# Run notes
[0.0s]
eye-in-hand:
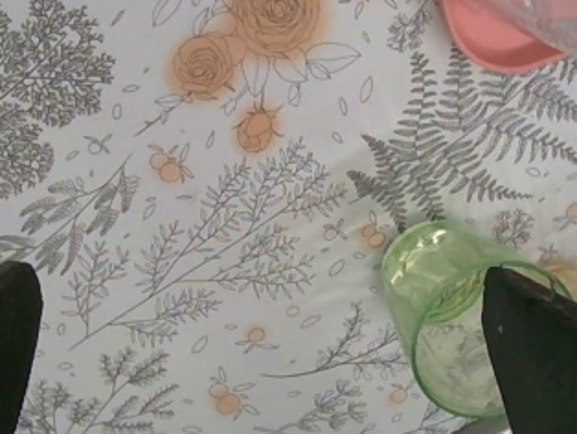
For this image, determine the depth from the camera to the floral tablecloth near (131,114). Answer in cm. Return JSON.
{"value_cm": 32.8}
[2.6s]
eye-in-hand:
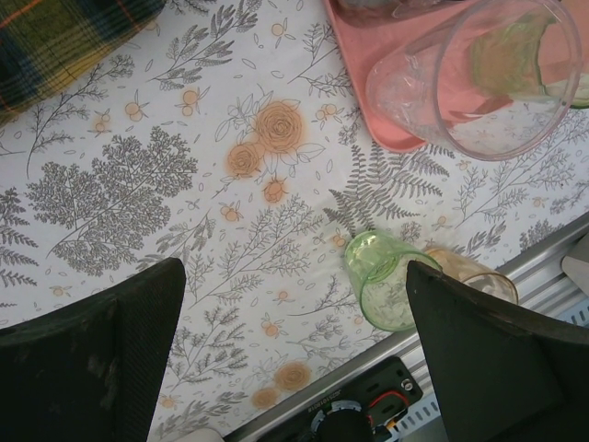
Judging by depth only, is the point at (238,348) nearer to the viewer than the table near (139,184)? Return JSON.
{"value": false}
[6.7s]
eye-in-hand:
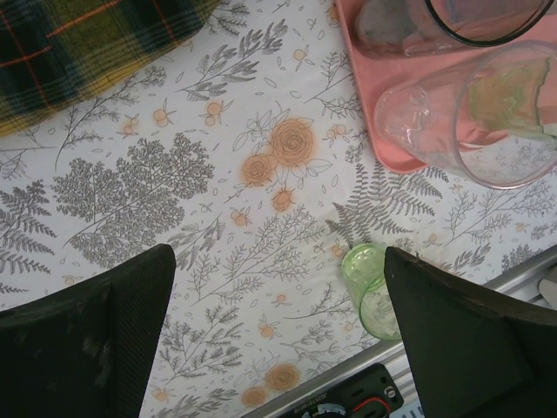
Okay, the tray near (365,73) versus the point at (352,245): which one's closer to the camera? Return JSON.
{"value": "tray near (365,73)"}
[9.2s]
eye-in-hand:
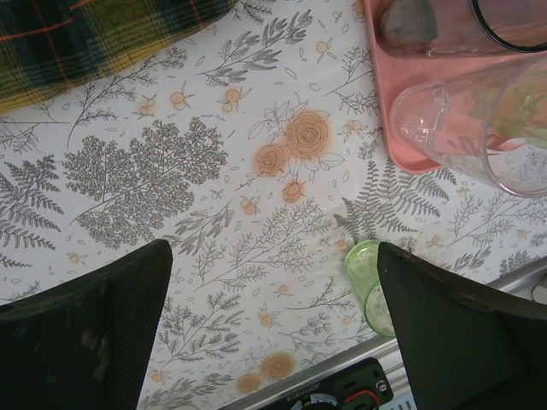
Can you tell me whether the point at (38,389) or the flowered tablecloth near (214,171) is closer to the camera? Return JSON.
{"value": "point at (38,389)"}
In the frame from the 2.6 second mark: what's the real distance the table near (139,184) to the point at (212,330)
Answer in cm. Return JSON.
{"value_cm": 16.2}
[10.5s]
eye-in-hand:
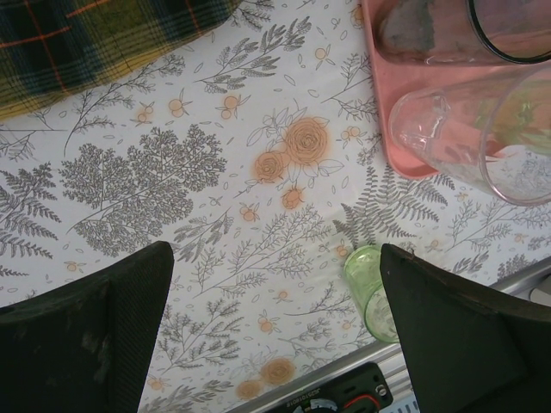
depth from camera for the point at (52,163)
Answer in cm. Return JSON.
{"value_cm": 29.0}
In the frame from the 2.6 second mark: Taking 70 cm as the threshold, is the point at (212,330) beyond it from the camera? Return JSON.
{"value": false}
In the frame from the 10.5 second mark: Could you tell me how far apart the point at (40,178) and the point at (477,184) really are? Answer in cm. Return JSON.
{"value_cm": 34.2}
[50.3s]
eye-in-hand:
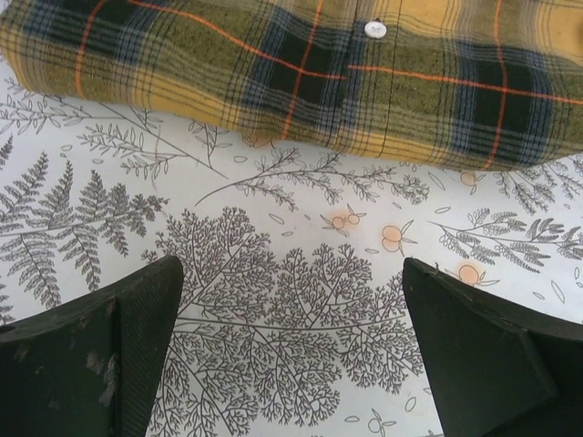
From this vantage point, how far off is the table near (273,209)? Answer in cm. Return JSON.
{"value_cm": 18.8}
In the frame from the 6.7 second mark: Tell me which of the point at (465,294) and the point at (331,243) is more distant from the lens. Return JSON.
{"value": "point at (331,243)"}
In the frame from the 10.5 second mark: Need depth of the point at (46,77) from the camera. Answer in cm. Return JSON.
{"value_cm": 24.7}
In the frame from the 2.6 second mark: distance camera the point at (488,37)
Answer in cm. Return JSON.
{"value_cm": 21.0}
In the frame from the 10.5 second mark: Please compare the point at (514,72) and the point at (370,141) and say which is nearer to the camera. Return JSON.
{"value": "point at (514,72)"}
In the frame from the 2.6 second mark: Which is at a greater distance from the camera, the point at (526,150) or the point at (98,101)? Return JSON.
{"value": "point at (98,101)"}
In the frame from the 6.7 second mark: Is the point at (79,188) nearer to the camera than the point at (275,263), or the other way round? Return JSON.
{"value": "point at (79,188)"}
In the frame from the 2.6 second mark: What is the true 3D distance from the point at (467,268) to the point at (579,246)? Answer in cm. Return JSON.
{"value_cm": 18.3}
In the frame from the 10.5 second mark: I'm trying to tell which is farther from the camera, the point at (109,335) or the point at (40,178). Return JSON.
{"value": "point at (40,178)"}
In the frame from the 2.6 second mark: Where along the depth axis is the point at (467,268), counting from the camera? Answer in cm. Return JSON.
{"value_cm": 31.0}
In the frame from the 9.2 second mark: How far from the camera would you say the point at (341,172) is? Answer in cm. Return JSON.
{"value_cm": 33.2}
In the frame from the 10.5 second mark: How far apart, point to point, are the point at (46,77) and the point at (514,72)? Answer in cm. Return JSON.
{"value_cm": 31.2}
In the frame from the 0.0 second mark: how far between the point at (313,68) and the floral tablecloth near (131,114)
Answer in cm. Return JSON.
{"value_cm": 8.7}
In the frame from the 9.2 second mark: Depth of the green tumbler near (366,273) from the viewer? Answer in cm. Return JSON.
{"value_cm": 30.0}
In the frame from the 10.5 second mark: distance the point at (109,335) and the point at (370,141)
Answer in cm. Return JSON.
{"value_cm": 29.0}
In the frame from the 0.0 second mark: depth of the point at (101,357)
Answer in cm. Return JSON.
{"value_cm": 36.6}
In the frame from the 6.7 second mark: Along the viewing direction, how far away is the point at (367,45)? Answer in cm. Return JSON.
{"value_cm": 27.8}
